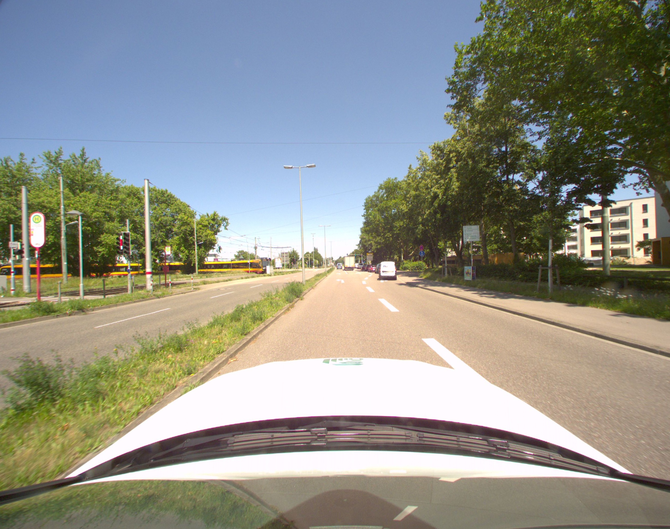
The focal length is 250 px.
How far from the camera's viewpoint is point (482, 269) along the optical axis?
2182 centimetres

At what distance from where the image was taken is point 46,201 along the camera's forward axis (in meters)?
33.3

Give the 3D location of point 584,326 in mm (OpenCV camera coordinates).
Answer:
(5439, 1404, 5577)

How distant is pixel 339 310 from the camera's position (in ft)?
27.8

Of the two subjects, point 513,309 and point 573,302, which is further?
point 573,302

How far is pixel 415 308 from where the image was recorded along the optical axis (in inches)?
340

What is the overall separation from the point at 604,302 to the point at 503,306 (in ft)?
8.83

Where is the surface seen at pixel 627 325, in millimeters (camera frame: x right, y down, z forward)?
(6382, 1364, 5566)

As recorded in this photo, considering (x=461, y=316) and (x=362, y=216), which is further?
(x=362, y=216)

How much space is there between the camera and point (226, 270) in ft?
228

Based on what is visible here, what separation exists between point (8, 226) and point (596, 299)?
58753 mm

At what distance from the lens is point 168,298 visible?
14455 mm

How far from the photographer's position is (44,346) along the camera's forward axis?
17.9 ft

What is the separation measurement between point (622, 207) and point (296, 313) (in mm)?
76849

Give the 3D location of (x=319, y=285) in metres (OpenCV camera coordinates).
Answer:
(-1.54, 1.70, 18.98)

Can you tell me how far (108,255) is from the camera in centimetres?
3854

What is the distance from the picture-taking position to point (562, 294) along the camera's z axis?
9104 mm

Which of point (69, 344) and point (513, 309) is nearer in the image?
point (69, 344)

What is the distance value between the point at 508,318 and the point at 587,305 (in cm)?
328

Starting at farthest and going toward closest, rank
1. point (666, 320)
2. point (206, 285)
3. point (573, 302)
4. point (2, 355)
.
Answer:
point (206, 285) > point (573, 302) > point (666, 320) > point (2, 355)

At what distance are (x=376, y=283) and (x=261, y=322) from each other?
48.7 ft

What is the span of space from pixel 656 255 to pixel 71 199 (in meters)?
78.5

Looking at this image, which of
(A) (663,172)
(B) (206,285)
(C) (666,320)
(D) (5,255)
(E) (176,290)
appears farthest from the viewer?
(D) (5,255)
